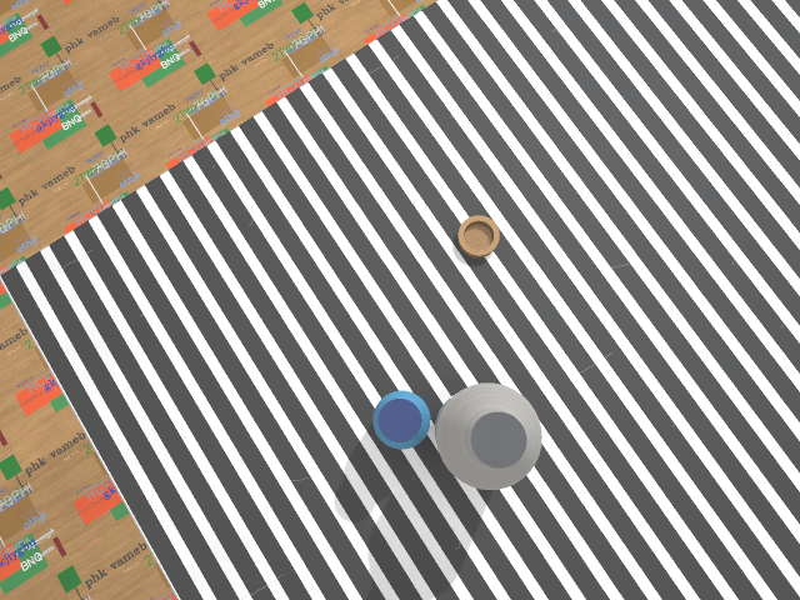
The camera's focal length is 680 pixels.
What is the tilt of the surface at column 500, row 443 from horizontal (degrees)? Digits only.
0
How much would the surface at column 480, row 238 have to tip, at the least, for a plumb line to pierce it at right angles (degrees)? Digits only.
0
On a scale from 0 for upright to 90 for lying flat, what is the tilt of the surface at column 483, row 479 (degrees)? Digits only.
26
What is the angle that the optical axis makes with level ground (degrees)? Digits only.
80
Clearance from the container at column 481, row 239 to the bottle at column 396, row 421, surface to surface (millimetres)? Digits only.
128
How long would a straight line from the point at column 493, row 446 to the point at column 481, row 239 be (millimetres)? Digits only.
261
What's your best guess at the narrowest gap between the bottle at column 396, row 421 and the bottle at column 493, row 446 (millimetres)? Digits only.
4
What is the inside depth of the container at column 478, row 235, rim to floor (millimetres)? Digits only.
11
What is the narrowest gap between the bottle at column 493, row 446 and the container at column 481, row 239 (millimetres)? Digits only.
113
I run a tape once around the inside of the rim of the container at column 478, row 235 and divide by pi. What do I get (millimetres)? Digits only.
26
